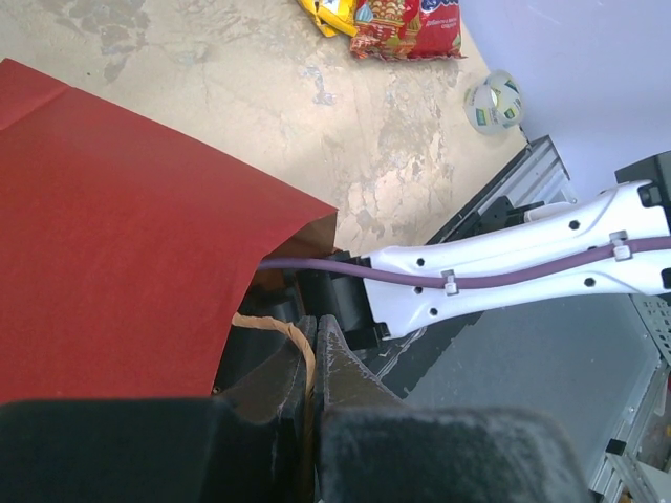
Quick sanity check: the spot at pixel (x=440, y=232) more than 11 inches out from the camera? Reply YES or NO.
YES
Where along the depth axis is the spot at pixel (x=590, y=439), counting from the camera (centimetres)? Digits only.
72.4
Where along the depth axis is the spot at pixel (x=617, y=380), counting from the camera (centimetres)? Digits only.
79.1
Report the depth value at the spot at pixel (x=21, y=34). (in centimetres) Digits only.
37.8
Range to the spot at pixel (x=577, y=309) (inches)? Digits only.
29.6
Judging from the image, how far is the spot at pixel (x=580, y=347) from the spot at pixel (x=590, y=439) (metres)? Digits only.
0.163
